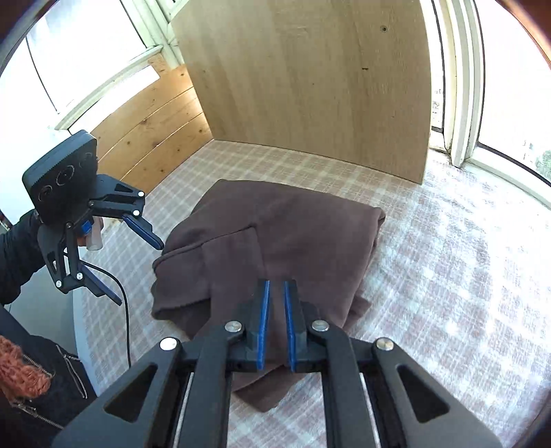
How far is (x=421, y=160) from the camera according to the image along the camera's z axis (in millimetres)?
222

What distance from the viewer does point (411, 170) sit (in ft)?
0.794

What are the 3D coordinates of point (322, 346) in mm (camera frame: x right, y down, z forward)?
(18, 45, 72)

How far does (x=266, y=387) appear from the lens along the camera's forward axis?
0.453 feet

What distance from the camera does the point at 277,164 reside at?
1.212 ft

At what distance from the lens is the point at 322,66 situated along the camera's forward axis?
0.753 feet

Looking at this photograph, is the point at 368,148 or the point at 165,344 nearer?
the point at 165,344

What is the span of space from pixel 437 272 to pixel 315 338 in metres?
0.161

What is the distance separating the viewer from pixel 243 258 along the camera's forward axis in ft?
0.667

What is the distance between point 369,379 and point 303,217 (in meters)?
0.161

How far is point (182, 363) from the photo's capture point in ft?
0.207

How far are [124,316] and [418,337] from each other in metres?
0.375

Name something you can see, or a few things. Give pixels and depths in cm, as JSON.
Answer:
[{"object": "wooden panel", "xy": [310, 76], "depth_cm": 25.6}]

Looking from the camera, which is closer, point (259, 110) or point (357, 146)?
point (357, 146)

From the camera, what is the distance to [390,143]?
244 mm

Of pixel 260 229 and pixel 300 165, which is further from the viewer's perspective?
pixel 300 165

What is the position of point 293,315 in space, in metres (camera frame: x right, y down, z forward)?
(0.007, 0.039, 0.090)
